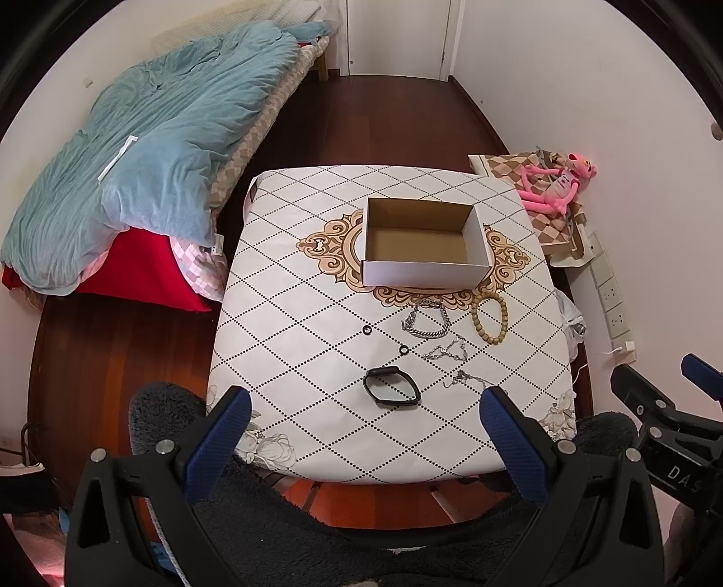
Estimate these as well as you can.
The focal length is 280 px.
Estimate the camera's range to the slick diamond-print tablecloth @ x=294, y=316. 0.401 meters
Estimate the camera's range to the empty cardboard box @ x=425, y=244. 0.453 meters
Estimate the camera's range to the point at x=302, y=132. 1.339 meters
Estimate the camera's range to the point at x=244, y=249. 0.453 meters
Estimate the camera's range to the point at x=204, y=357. 0.836 meters
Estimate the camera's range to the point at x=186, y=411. 0.298 meters
